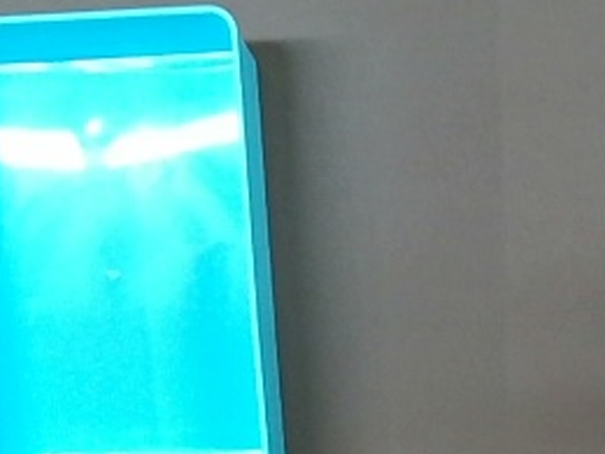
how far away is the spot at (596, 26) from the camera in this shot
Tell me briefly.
Maybe 23.8 in.
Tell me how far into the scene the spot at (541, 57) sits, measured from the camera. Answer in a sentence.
The spot at (541, 57) sits about 24.1 in away.
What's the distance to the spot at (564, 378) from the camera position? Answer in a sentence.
It's roughly 24.3 in from the lens.
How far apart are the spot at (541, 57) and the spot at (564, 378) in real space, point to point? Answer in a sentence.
That's roughly 8.8 in.
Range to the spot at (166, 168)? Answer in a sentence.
The spot at (166, 168) sits about 25.7 in away.
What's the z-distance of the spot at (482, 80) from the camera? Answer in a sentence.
The depth is 24.4 in.
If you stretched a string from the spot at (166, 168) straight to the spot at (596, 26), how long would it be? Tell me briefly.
Just about 12.2 in.
